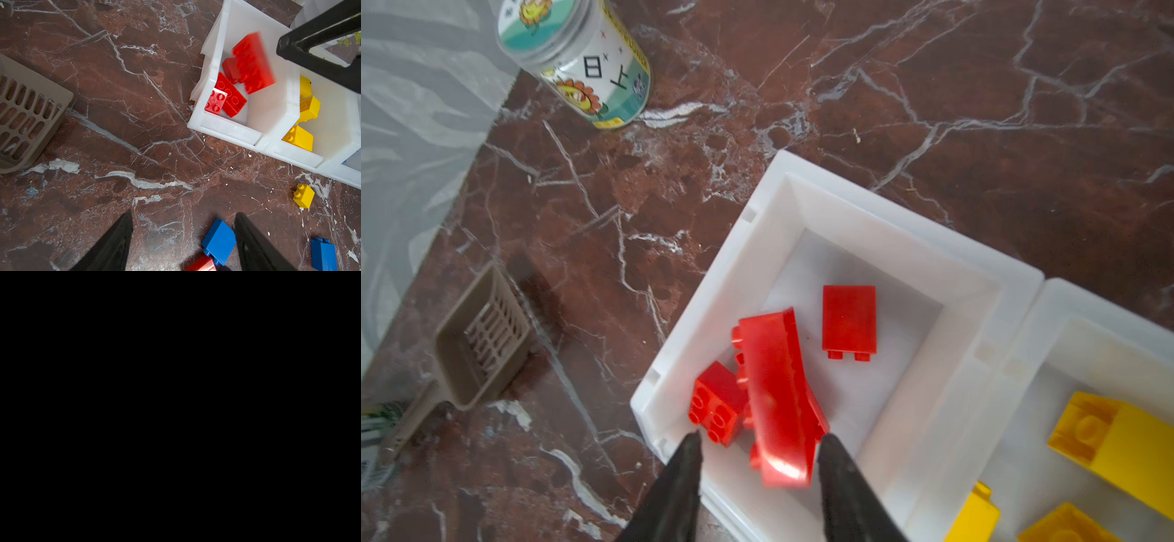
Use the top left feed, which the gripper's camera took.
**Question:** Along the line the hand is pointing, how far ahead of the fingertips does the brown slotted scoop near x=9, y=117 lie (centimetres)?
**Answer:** The remaining forward travel before the fingers are even with the brown slotted scoop near x=9, y=117 is 10.4 cm.

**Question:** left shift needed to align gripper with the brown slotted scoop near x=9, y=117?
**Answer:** yes

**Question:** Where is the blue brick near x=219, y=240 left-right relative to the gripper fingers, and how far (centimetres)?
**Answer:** The sideways correction needed to align the end effector with the blue brick near x=219, y=240 is 4.9 cm right.

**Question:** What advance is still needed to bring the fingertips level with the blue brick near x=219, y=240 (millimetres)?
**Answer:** Looking down the gripper's axis, the fingertips are behind the blue brick near x=219, y=240 by 57 mm.

